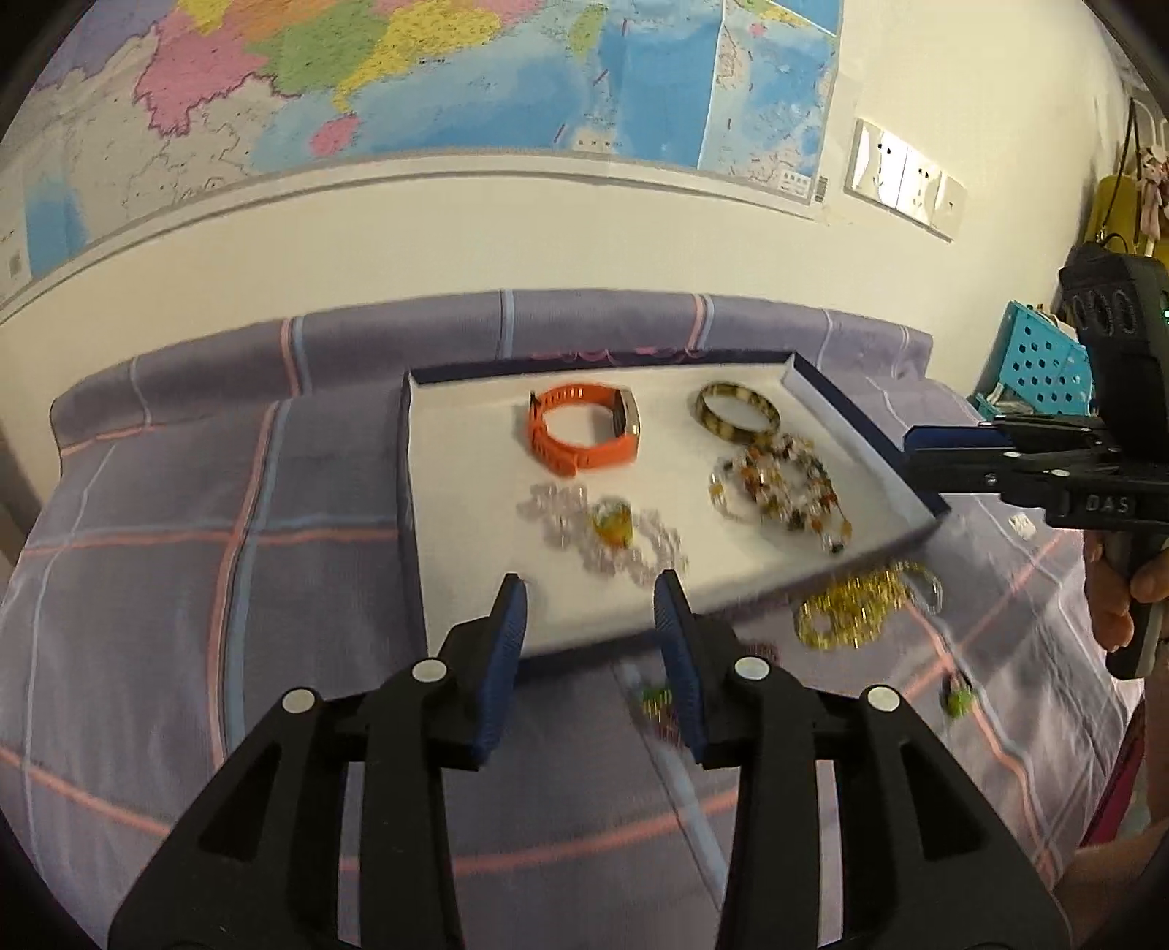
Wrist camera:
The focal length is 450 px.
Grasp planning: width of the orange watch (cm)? I'd estimate 6.1 cm.
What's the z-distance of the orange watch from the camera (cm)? 23.0 cm or so.
